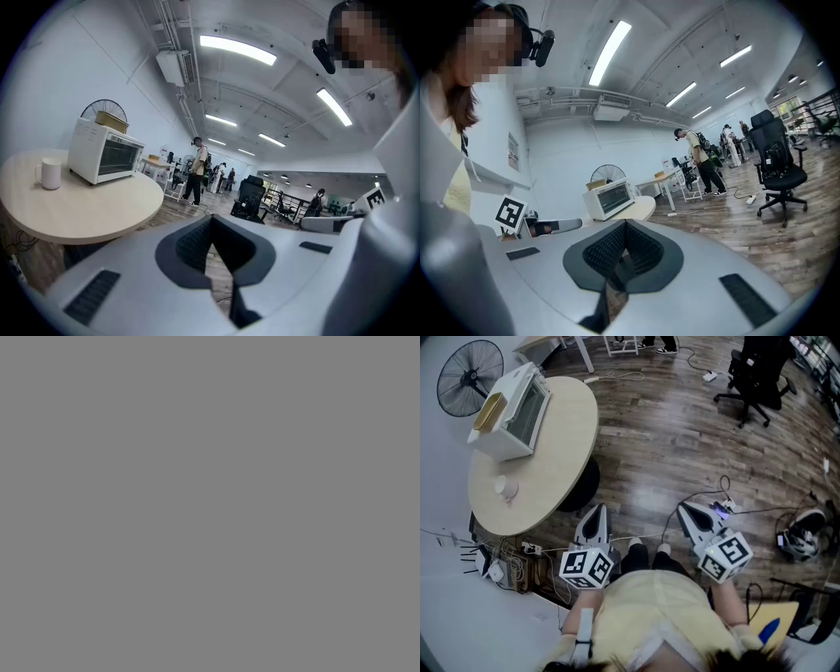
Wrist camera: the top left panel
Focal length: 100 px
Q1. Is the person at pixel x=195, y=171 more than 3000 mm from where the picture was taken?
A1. Nope

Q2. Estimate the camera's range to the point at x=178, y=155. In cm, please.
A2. Somewhere near 543.0 cm.

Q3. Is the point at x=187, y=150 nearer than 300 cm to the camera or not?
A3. Nope

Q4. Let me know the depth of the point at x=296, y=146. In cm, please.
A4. 402.5 cm, roughly.

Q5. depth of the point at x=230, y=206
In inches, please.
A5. It's about 125.6 in away.

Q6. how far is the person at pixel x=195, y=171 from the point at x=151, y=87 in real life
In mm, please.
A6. roughly 2423 mm

